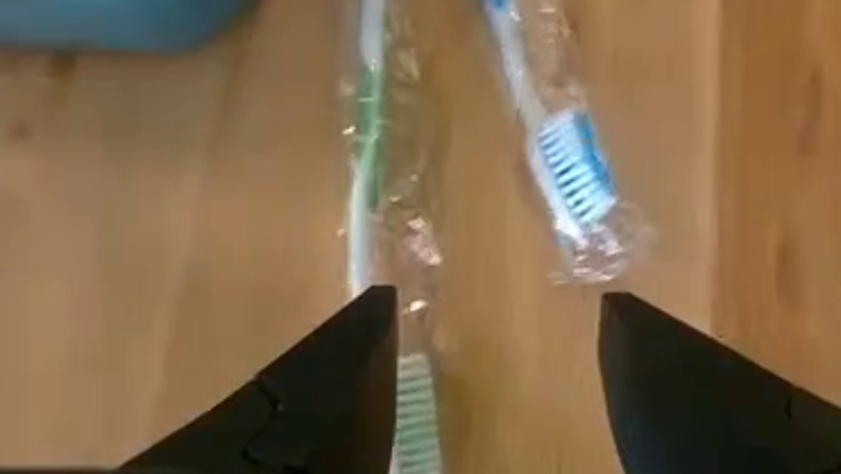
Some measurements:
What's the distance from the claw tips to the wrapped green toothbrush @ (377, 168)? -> Estimated at 9.1 cm.
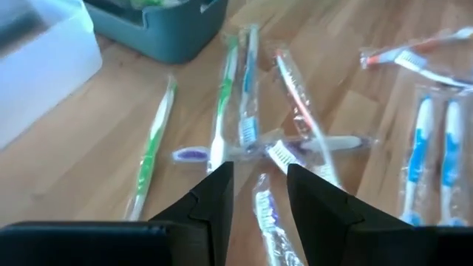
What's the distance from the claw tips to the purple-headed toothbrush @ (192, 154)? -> Estimated at 10.9 cm.
